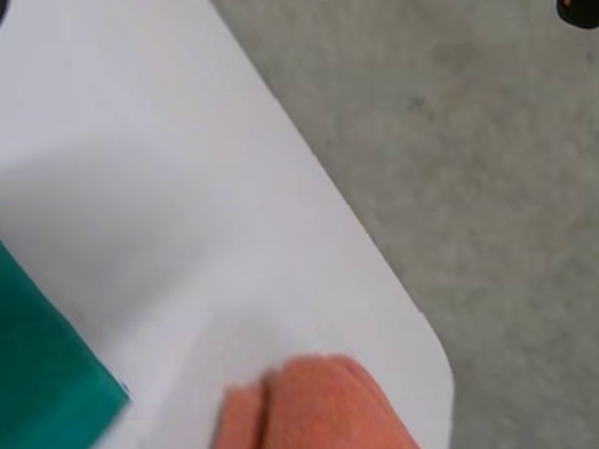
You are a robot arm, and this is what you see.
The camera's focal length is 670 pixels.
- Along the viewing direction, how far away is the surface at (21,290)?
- I'd estimate 26.2 centimeters.
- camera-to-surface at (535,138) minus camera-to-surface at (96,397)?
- Around 29.7 centimeters deeper.
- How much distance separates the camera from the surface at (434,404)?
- 56.8 centimeters or so.
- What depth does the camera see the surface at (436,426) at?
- 55.0 centimeters or so.
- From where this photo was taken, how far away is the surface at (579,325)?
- 61.8 centimeters.
